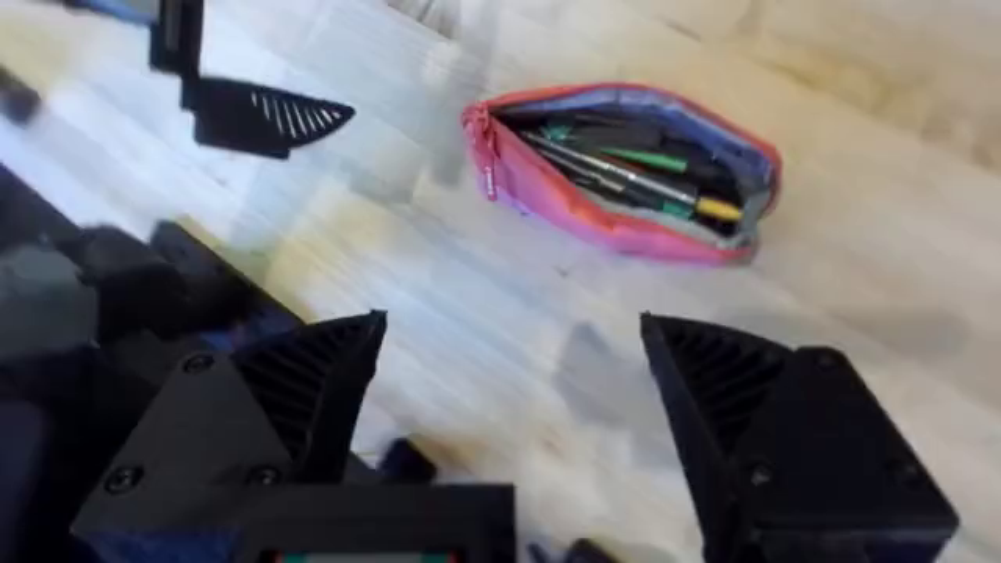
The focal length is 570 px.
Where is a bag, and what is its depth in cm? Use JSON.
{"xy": [523, 180], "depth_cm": 40.6}
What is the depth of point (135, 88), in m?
0.60
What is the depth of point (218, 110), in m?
0.34
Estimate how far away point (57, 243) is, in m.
0.42
